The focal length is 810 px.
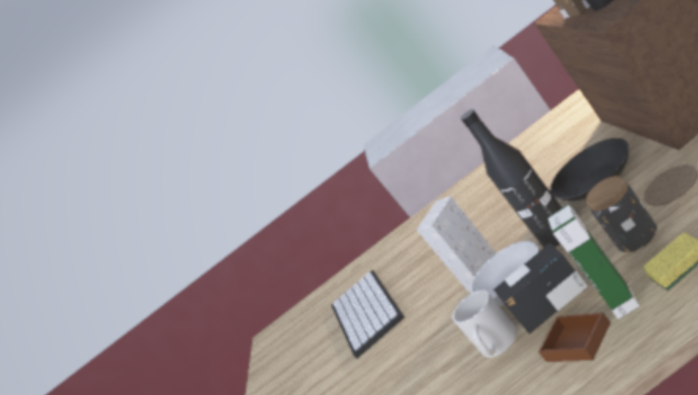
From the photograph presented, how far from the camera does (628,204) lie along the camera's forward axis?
1.248m

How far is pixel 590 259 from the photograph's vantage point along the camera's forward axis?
3.747ft

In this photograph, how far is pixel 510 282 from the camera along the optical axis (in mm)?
1327

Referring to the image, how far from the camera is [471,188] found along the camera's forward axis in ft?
6.453

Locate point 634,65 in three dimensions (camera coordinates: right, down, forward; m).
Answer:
(0.507, -0.237, 1.381)

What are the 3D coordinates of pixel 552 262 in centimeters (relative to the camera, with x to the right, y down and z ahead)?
(33.1, 10.7, 128.4)

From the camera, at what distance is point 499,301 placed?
1.391m

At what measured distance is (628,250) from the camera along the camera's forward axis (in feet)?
4.208

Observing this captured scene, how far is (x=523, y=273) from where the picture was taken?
132.2cm

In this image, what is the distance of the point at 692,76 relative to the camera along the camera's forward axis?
1401mm

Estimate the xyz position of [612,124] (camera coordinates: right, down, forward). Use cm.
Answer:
(57.4, -15.9, 170.2)

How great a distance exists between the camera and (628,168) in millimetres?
1514

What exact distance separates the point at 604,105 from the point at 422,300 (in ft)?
1.848
